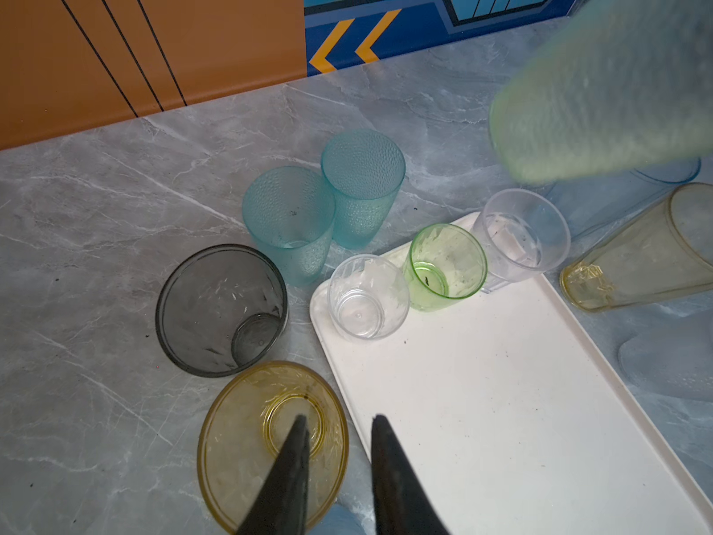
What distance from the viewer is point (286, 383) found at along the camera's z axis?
19.4 cm

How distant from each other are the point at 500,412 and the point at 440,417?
0.209ft

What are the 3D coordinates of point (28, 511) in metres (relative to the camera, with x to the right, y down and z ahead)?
(-0.285, 0.198, 0.249)

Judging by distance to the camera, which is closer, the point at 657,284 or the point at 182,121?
the point at 657,284

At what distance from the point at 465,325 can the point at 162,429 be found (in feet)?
1.074

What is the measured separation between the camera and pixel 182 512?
0.859 ft

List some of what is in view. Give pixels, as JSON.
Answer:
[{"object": "pale green dimpled plastic tumbler", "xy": [609, 92]}]

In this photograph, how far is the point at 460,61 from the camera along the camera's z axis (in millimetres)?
527

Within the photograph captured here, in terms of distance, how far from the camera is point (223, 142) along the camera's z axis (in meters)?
0.415

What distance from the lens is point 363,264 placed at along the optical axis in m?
0.297

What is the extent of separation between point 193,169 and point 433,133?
34.9 cm

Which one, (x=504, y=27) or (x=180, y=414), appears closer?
(x=180, y=414)

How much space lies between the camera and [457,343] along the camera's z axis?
0.340m

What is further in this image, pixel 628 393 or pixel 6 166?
pixel 6 166

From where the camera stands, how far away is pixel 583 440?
0.318m

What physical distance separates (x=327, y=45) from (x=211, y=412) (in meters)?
0.519

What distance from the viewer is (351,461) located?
29.0 centimetres

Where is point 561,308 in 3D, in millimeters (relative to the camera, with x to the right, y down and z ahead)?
(236, 44, 361)
